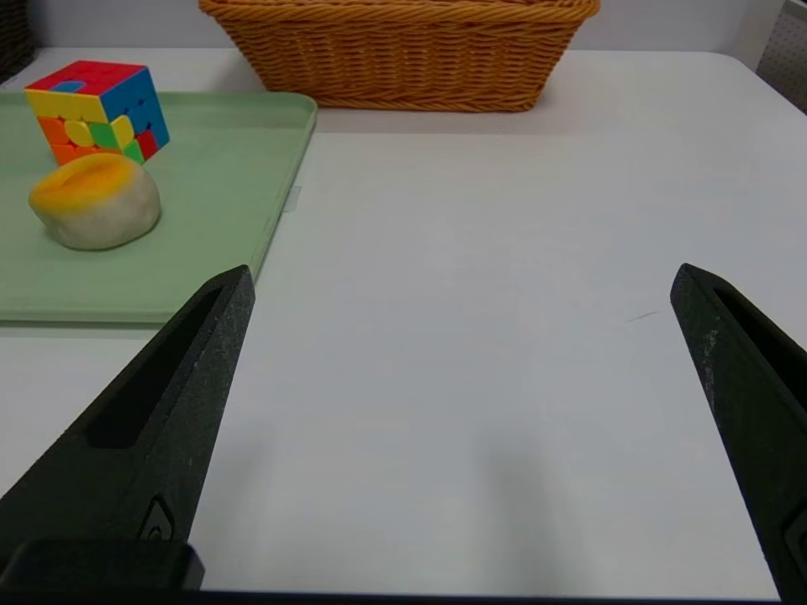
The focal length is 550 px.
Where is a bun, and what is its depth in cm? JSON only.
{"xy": [95, 202], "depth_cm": 28.3}
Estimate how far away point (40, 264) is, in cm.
29.5
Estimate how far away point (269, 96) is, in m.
0.442
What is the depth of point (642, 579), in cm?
17.5
